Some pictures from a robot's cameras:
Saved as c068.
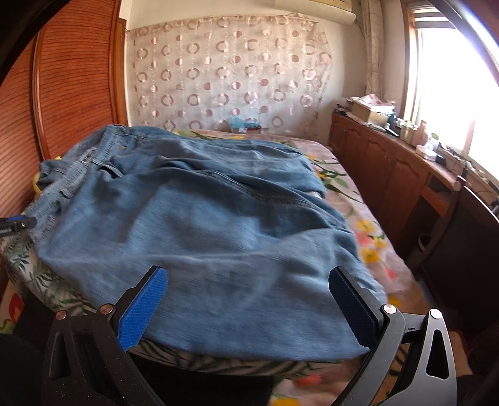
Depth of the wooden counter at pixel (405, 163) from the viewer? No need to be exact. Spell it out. Eighty-eight centimetres.
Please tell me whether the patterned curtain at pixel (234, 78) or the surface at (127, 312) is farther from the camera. The patterned curtain at pixel (234, 78).
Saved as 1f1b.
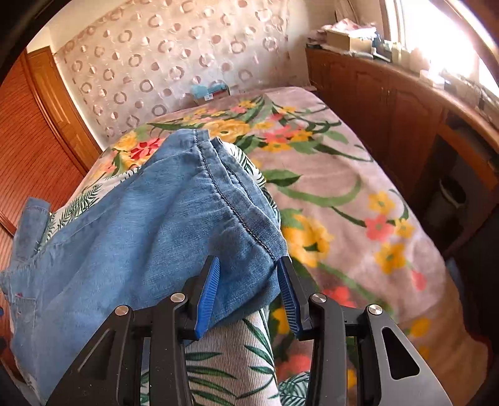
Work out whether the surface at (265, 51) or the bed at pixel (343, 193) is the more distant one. The surface at (265, 51).
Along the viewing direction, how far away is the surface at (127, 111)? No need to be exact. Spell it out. One hundred forty-five centimetres.
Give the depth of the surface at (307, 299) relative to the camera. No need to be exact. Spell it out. Eight centimetres.
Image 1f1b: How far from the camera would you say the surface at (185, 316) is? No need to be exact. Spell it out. Seven centimetres.
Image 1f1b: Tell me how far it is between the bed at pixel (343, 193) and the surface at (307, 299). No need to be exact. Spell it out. Forty-three centimetres.
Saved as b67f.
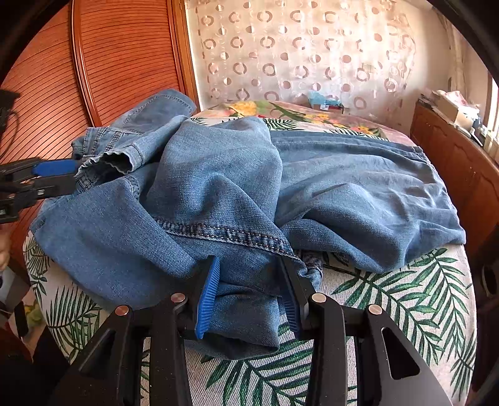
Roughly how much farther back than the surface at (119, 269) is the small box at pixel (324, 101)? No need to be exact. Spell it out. One hundred thirty-three centimetres.
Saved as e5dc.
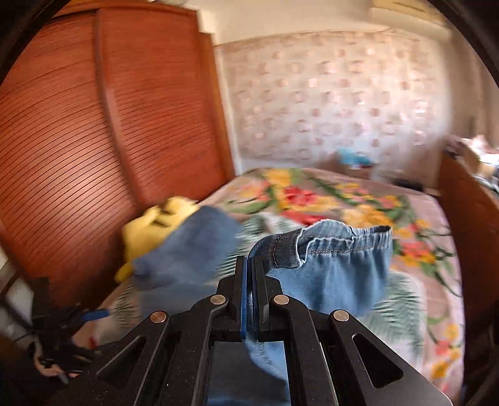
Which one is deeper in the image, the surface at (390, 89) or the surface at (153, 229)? The surface at (390, 89).
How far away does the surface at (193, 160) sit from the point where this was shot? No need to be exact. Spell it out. One hundred eleven centimetres.
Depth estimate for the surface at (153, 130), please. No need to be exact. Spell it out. Eighty-three centimetres.
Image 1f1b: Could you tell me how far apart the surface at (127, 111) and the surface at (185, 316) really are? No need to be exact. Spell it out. Two hundred nine centimetres.
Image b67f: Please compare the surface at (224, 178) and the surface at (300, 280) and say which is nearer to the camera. The surface at (300, 280).
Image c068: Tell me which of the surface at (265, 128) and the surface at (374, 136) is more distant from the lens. The surface at (265, 128).
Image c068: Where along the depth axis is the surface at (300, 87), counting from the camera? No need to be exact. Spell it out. One hundred sixty-three centimetres.
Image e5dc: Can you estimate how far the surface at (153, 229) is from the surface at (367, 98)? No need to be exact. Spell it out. One hundred eighty-nine centimetres.
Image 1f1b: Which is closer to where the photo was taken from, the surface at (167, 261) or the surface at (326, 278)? The surface at (167, 261).
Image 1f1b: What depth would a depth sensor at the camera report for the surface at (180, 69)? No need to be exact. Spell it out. One hundred twenty-eight centimetres.
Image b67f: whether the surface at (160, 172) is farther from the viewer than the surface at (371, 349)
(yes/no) Yes.
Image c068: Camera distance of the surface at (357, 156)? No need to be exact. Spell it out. One hundred forty-five centimetres.
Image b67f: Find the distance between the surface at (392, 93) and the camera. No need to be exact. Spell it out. One hundred thirteen centimetres.
